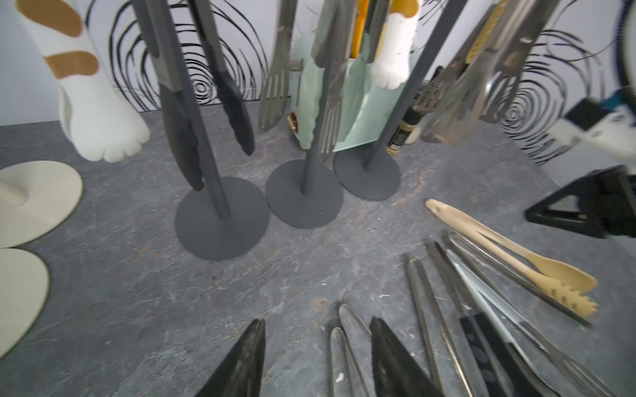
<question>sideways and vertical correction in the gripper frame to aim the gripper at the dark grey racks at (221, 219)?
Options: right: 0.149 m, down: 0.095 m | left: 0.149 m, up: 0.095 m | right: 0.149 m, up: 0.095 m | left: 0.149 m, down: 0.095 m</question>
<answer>left: 0.149 m, down: 0.095 m</answer>
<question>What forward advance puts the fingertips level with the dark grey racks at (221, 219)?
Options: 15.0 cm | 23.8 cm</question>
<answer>23.8 cm</answer>
